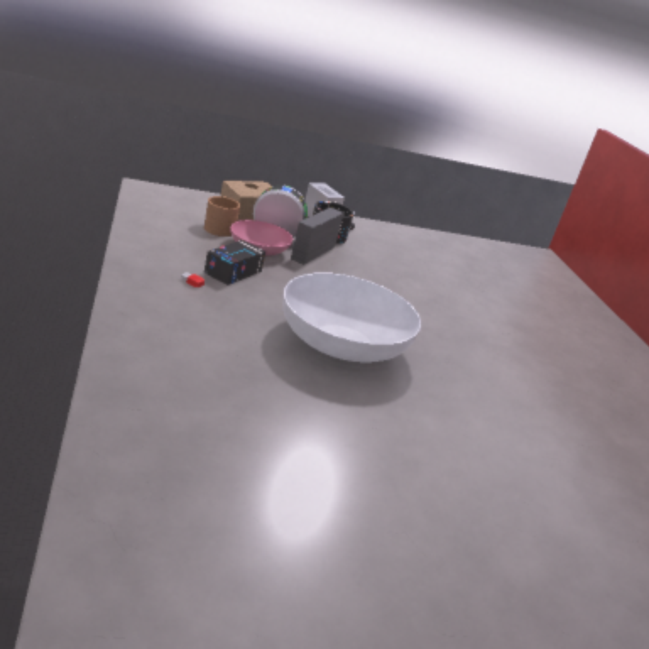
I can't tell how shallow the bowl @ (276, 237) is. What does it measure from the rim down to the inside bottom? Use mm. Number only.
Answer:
26
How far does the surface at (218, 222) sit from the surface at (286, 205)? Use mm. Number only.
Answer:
110
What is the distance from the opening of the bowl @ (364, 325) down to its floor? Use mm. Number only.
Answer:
53
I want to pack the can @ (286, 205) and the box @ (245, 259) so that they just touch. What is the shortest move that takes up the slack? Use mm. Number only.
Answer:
110
